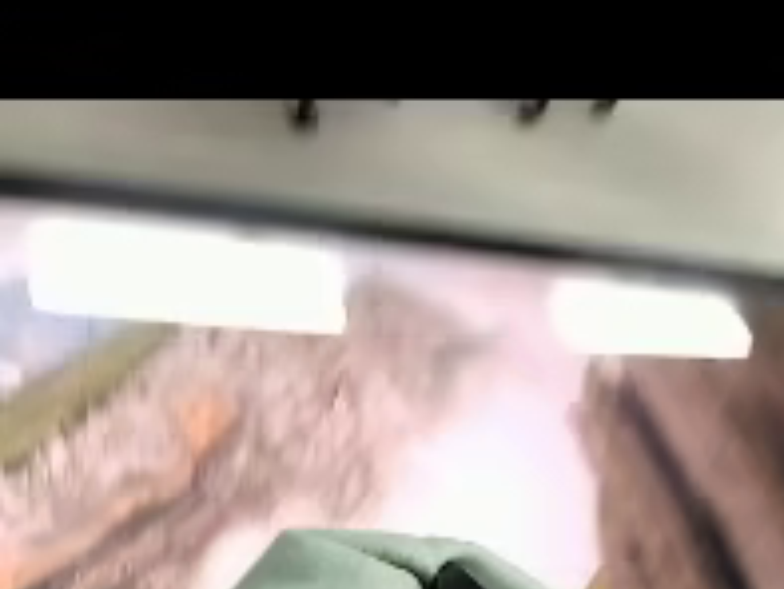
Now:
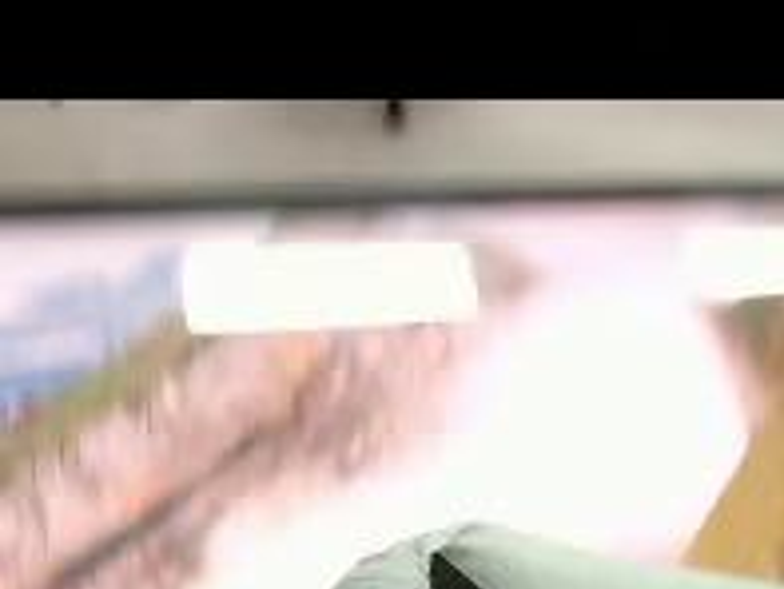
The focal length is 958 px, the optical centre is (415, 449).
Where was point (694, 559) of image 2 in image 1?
out of view
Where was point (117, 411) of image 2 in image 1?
out of view
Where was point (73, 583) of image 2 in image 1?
out of view
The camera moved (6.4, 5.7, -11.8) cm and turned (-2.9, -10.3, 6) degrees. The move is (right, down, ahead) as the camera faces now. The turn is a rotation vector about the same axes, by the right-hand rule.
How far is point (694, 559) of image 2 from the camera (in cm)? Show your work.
Same point in image 1: out of view, so can't triangulate
Depth ≈ 72.7 cm
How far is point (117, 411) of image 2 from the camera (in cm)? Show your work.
Same point in image 1: out of view, so can't triangulate
Depth ≈ 70.4 cm
